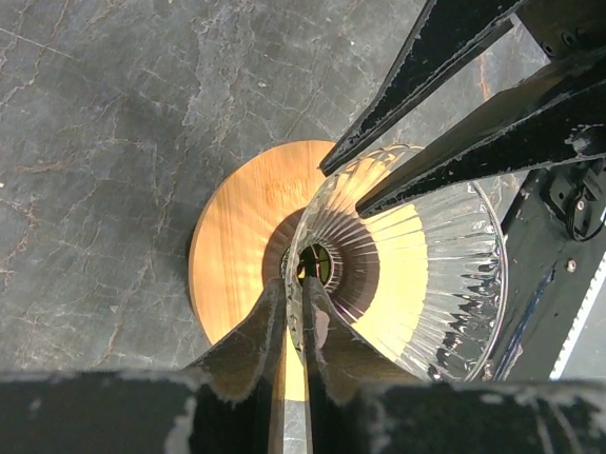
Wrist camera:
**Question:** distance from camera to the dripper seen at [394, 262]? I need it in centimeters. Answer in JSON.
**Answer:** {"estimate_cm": 21.3}

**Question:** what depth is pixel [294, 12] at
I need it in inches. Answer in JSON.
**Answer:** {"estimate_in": 12.4}

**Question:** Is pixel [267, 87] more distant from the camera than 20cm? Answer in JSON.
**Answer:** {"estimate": true}

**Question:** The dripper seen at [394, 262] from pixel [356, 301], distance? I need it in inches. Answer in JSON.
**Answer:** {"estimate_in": 1.0}

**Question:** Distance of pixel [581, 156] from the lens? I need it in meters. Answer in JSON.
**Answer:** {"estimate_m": 0.102}

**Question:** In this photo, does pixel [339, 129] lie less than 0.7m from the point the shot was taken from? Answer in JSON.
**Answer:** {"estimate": true}

